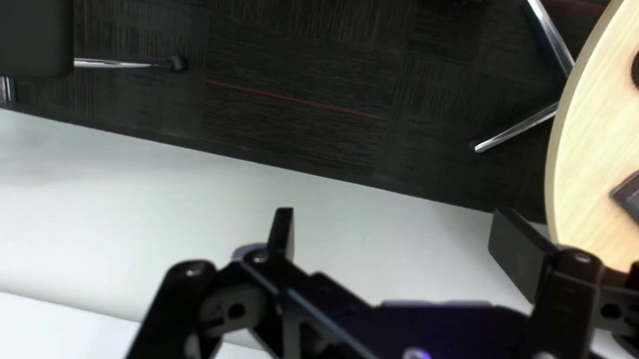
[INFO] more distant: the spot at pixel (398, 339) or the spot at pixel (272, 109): the spot at pixel (272, 109)
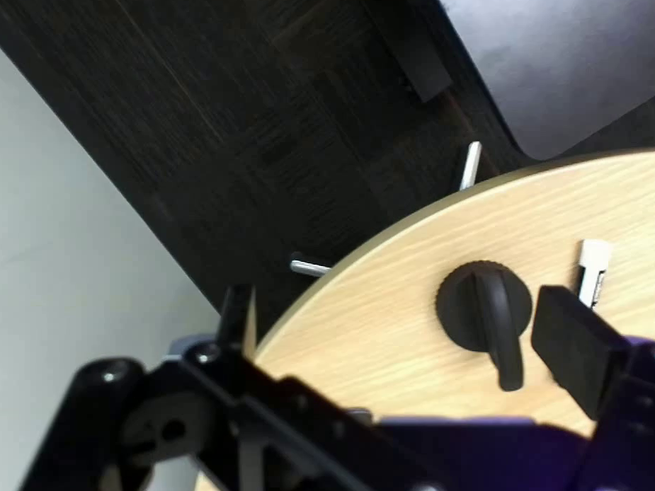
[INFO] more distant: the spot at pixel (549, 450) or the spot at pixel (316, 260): the spot at pixel (316, 260)
